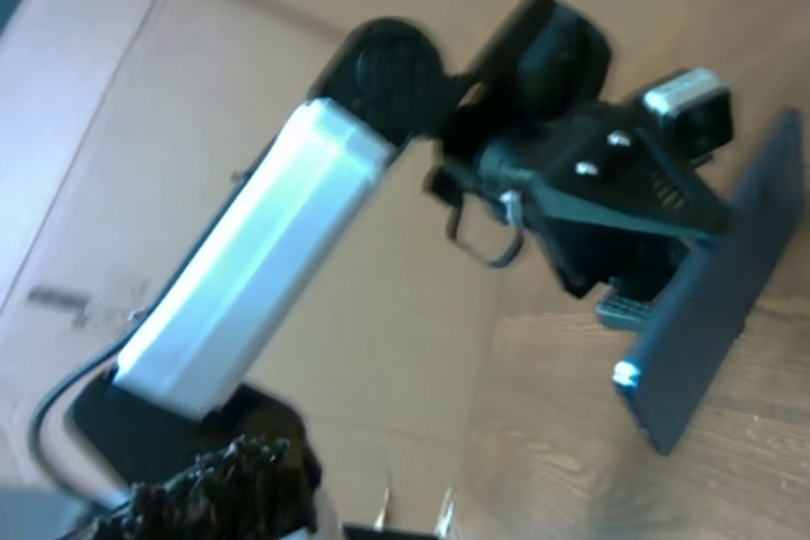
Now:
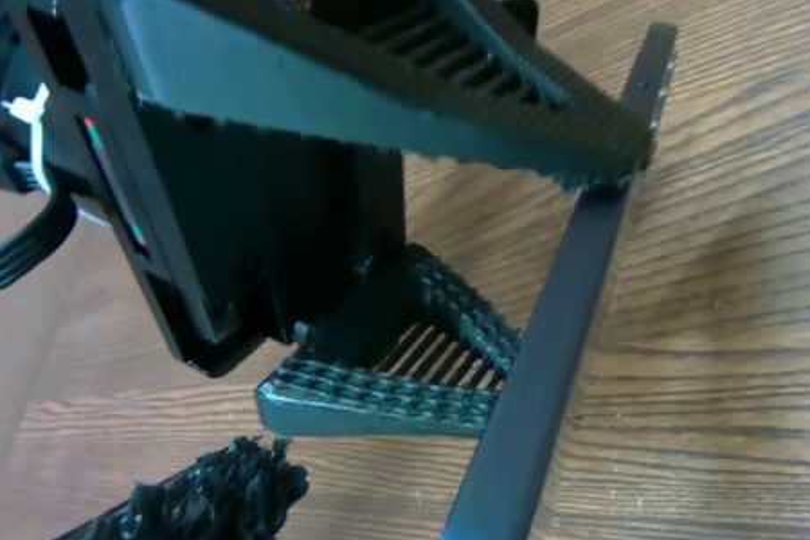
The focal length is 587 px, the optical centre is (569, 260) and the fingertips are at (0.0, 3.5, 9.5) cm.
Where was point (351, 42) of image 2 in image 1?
[611, 192]
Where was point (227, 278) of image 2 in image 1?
[579, 262]
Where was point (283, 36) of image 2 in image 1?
[587, 196]
